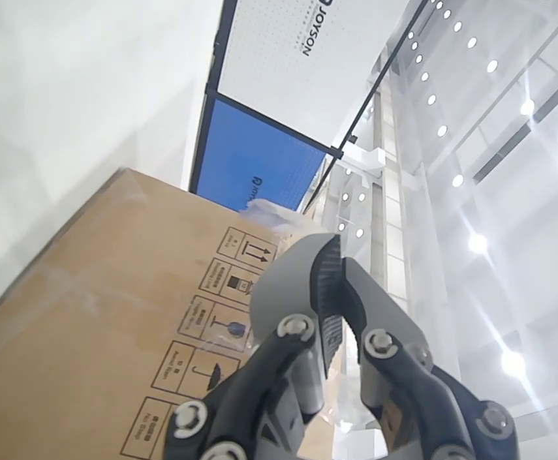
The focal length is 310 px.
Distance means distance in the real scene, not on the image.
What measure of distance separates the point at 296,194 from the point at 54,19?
274.0 cm

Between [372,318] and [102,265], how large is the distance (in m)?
0.216

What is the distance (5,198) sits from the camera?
7.41 inches

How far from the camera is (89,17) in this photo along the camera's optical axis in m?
0.196

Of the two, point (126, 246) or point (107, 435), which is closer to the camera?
point (107, 435)

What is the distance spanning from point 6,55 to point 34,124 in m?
0.041

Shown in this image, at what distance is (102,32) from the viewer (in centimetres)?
21.3

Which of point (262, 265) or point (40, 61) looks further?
point (262, 265)

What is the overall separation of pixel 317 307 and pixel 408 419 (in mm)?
44

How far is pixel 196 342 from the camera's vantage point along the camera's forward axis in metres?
0.226

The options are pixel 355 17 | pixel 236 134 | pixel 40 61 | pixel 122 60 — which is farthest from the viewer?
pixel 236 134

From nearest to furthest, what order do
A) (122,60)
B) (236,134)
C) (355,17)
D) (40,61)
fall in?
1. (40,61)
2. (122,60)
3. (355,17)
4. (236,134)

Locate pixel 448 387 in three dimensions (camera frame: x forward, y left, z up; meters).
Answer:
(0.067, -0.041, -0.039)

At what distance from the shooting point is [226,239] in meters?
0.290

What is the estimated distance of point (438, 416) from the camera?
60 mm

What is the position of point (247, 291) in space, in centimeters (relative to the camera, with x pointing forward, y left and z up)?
(26.2, 2.6, -5.1)

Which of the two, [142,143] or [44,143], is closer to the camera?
[44,143]

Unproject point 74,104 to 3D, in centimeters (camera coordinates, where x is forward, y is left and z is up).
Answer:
(21.4, 12.3, 7.6)

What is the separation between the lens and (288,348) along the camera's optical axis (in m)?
0.085

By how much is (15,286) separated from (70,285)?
1.15 inches

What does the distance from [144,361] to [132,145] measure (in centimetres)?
19.4

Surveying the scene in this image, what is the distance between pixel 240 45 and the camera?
88.05 inches

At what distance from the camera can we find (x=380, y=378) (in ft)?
0.246
